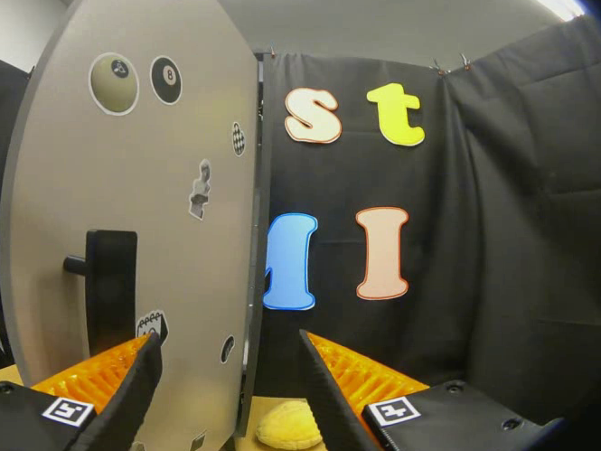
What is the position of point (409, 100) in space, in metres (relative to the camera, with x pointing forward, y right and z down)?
(0.876, 0.394, -0.468)

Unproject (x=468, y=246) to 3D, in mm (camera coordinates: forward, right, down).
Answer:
(813, 529, 73)

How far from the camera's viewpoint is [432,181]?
846mm

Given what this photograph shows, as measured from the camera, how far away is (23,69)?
28.18 inches

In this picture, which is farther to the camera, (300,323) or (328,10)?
(328,10)

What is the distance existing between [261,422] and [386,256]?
0.59m

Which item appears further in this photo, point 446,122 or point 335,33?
point 335,33

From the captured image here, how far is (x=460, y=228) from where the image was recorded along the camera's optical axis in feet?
2.71

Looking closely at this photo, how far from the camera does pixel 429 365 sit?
2.546ft

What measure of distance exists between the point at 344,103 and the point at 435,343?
0.90m

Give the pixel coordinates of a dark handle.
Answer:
[111, 290]

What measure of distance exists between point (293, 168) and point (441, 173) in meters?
0.47

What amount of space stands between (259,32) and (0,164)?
1.57 m

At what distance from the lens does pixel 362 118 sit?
862 millimetres

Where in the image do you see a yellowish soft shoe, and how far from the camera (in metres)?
(288, 425), 0.499 metres

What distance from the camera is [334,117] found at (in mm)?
858

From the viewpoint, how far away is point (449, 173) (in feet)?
2.77

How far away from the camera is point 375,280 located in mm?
807
